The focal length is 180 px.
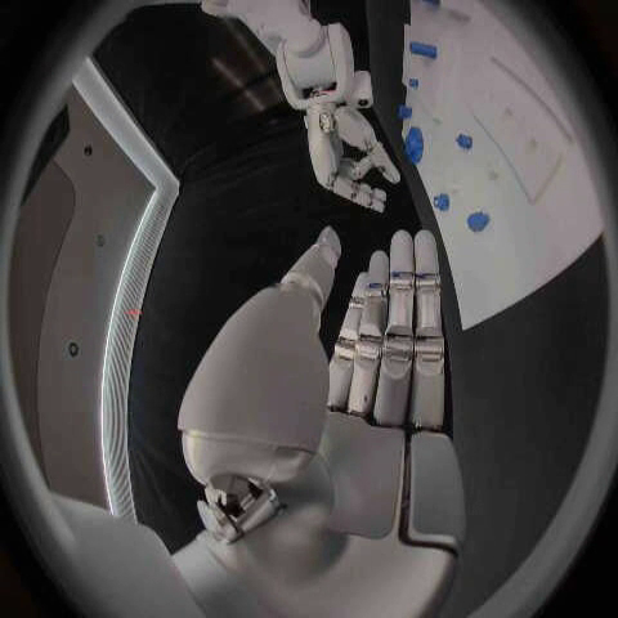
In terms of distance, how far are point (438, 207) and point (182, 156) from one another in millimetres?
1945

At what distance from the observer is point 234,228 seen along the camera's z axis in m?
0.915

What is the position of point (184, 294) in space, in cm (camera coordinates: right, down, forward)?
(-74.8, -7.6, 87.4)

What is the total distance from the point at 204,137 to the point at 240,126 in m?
0.335

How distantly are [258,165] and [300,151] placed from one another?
1.035 feet

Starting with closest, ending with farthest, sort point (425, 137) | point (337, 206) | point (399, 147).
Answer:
point (425, 137)
point (399, 147)
point (337, 206)

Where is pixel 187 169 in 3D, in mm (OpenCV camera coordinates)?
(-1174, -1076, 1200)

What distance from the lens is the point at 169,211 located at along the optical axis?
3.845ft

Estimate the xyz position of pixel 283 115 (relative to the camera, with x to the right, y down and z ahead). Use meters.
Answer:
(-0.217, -1.267, 1.063)

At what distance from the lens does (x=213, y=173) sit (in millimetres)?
1188

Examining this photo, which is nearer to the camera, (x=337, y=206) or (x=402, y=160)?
(x=402, y=160)

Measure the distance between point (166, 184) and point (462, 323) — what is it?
2088mm

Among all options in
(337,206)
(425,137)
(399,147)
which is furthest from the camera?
(337,206)

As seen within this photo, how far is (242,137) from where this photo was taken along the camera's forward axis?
1.131m

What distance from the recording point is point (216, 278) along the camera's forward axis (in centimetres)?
84.3

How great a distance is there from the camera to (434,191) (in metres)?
0.223

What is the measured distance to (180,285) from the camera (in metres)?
0.904

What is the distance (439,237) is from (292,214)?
2.472ft

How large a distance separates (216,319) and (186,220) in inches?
33.36

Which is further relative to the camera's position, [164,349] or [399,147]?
[164,349]

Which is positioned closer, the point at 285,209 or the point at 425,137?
the point at 425,137

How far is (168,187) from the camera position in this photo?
115.9 cm

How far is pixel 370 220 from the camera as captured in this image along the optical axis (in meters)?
0.718
